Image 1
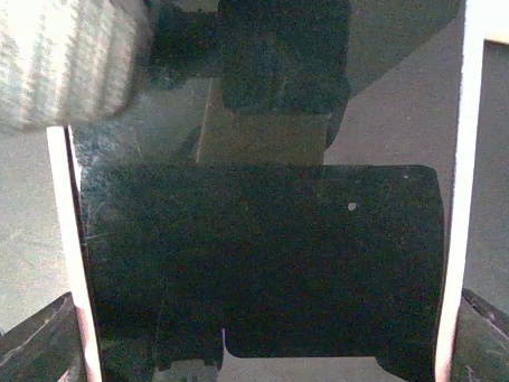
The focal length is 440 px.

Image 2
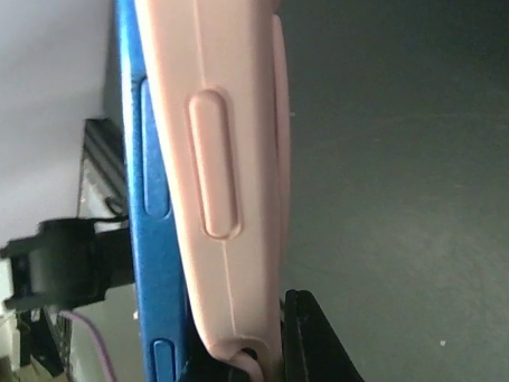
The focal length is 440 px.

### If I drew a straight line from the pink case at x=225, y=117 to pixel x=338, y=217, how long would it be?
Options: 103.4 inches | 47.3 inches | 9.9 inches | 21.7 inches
9.9 inches

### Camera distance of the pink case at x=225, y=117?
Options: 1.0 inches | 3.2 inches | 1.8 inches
1.8 inches

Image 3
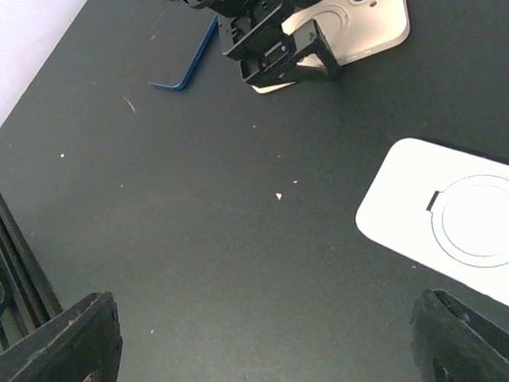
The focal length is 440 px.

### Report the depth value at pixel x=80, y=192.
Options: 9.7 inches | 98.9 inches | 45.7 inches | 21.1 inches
21.1 inches

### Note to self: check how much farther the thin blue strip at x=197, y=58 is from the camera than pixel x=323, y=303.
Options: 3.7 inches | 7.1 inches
7.1 inches

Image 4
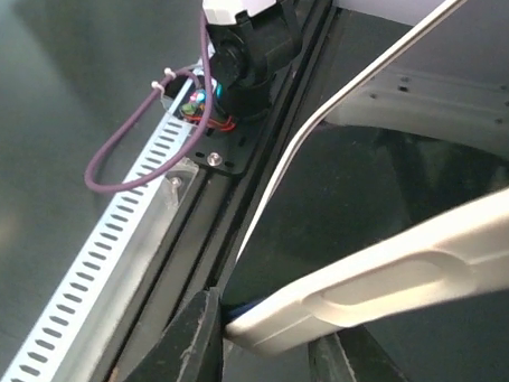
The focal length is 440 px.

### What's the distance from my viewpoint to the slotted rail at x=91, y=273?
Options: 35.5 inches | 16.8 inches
16.8 inches

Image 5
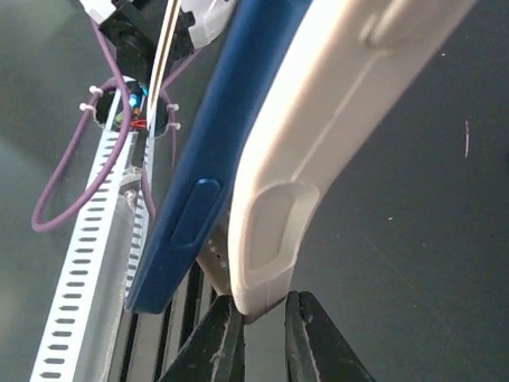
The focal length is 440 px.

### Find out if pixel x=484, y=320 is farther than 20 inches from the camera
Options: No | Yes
No

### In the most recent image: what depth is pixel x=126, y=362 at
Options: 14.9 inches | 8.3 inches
14.9 inches

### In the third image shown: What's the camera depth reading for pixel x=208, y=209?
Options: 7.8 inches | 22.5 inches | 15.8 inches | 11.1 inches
15.8 inches

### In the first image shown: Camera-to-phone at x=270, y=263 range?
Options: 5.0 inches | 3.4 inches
3.4 inches

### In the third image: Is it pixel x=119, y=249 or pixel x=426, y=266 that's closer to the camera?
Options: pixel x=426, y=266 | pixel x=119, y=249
pixel x=426, y=266

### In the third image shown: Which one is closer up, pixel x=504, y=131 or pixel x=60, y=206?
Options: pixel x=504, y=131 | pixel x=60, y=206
pixel x=504, y=131

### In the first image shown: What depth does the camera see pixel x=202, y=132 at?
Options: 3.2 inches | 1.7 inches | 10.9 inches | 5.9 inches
3.2 inches

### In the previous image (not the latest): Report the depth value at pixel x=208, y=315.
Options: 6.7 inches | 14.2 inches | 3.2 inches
3.2 inches

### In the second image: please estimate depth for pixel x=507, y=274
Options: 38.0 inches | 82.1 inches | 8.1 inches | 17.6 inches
8.1 inches

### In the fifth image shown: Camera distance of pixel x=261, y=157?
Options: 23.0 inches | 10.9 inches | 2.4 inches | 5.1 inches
2.4 inches

